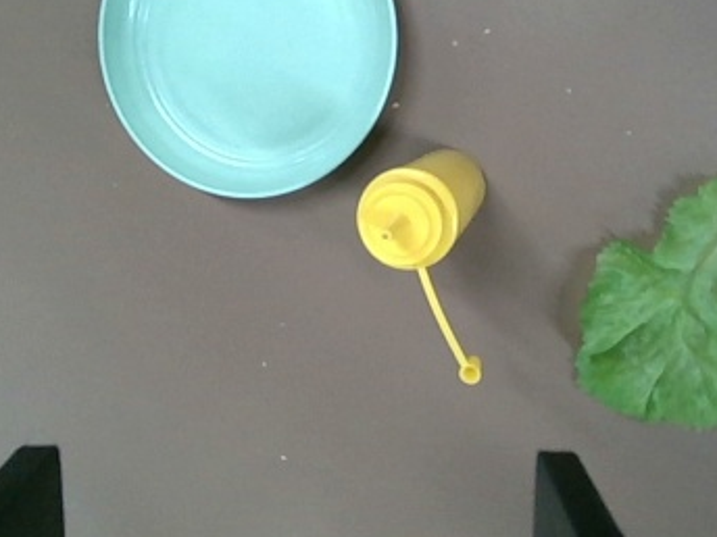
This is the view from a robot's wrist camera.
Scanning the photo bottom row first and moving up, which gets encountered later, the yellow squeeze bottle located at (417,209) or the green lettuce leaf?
the yellow squeeze bottle
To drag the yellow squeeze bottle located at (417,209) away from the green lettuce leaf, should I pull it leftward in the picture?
yes
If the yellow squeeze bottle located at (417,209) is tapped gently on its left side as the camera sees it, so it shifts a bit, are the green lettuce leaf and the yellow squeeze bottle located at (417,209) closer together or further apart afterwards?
closer together
